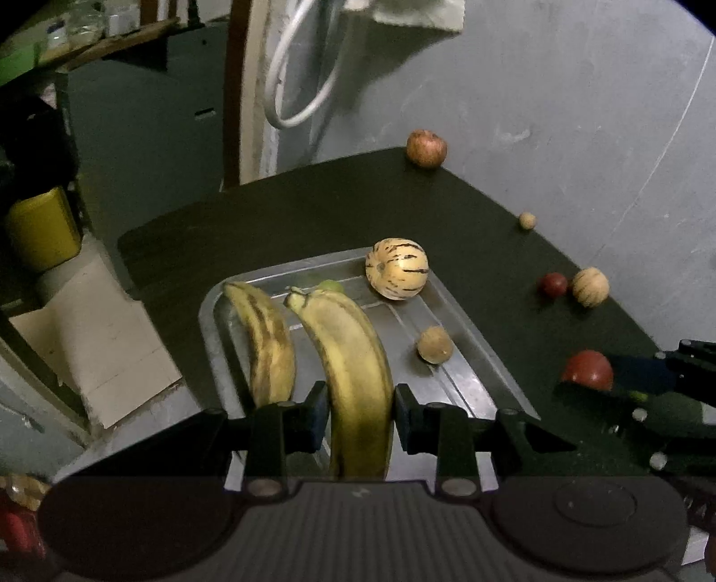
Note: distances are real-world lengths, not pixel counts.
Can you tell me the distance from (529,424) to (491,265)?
1.002 ft

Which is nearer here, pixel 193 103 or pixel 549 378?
pixel 549 378

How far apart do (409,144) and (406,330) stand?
330 mm

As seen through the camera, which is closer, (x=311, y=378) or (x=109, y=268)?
(x=311, y=378)

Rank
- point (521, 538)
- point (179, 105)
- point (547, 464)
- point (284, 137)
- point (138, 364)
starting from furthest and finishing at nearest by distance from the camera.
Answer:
point (138, 364)
point (179, 105)
point (284, 137)
point (547, 464)
point (521, 538)

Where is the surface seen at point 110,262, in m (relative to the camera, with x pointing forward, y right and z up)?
(0.883, -0.860, 0.162)

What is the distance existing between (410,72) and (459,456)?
1.898 ft

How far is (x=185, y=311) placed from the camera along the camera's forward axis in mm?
240

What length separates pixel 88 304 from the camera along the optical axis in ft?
3.213

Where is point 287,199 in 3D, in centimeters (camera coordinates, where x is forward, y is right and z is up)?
(35.9, -8.5, 12.7)

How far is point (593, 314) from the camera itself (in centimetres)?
35.8

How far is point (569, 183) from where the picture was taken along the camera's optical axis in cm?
37.8

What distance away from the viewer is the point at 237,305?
0.229 metres

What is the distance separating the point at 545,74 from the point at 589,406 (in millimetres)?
437

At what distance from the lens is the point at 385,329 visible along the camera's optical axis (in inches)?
10.78

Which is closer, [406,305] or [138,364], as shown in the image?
[406,305]

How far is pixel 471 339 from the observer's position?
0.269m

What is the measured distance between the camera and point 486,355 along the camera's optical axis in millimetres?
260

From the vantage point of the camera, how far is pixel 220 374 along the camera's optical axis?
20.1 centimetres

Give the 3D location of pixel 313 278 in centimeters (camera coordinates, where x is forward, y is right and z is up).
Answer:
(28.2, -4.1, 2.7)

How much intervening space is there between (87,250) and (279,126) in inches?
51.02

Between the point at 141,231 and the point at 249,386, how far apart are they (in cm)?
21.1

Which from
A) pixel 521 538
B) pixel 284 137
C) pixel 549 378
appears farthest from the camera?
pixel 284 137
